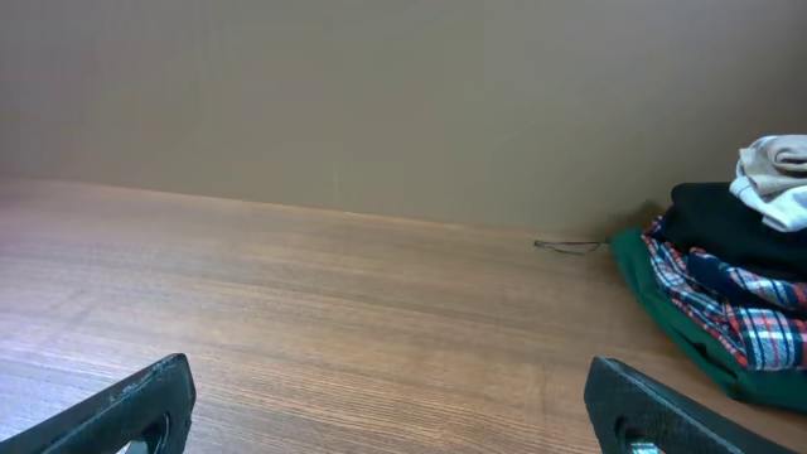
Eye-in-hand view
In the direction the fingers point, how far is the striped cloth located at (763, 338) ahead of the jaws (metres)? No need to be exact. 0.18 metres
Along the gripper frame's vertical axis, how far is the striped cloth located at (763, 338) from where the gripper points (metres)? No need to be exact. down: 0.14 metres
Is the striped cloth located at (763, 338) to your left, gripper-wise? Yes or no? no
